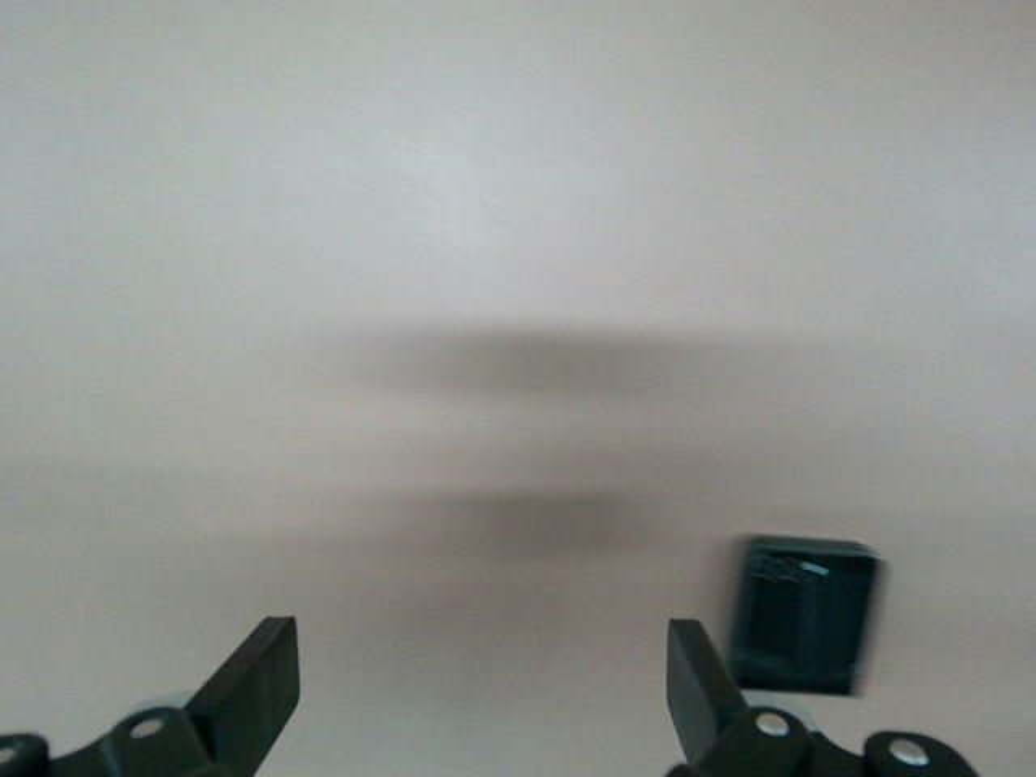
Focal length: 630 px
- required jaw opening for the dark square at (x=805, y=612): 6.9 cm
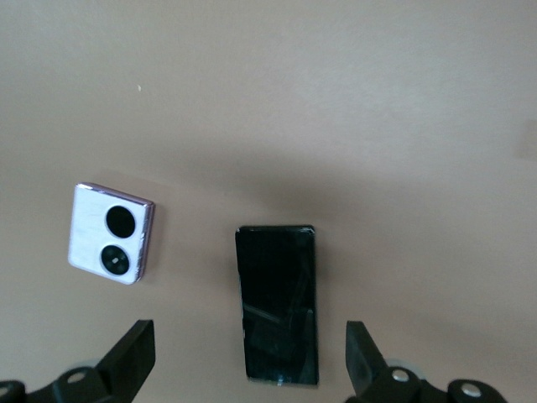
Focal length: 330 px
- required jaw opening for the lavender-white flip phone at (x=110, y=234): 7.8 cm
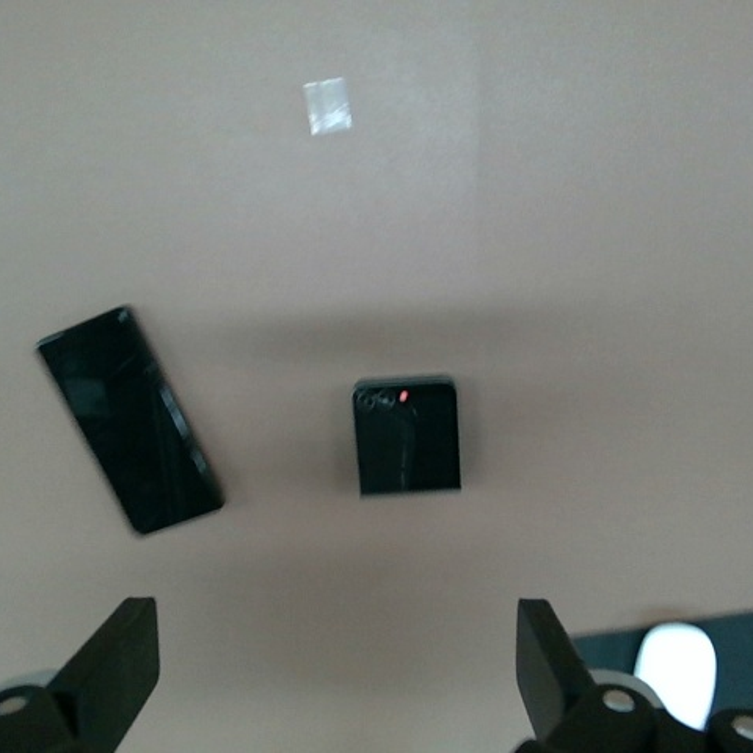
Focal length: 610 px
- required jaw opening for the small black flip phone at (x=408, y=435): 7.1 cm
